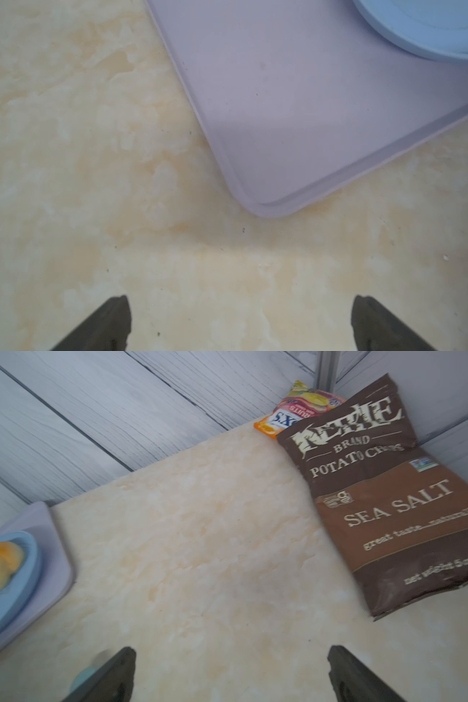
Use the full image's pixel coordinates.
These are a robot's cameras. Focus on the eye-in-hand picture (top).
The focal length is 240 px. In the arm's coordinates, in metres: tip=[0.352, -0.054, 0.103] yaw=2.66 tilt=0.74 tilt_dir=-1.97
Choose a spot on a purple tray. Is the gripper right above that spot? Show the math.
Purple tray: pixel (271, 87)
Where the gripper would land: (240, 268)
Gap right in the picture: about 0.029 m
Gap up in the picture: about 0.136 m
Picture right, in the arm's axes = (cos(yaw), sin(yaw)) = (cos(2.66), sin(2.66)) = (-0.886, 0.463)
Picture up, in the arm's axes = (-sin(yaw), cos(yaw)) = (-0.463, -0.886)
Move = gap right * picture right + gap up * picture up = 0.029 * (-0.886, 0.463) + 0.136 * (-0.463, -0.886) = (-0.089, -0.107) m
Target = tip + move = (0.352, -0.054) + (-0.089, -0.107) = (0.263, -0.161) m
Distance to move = sqrt((-0.089)^2 + (-0.107)^2) = 0.139 m
Lined up (within 0.02 m)? 0.139 >= 0.02, so no
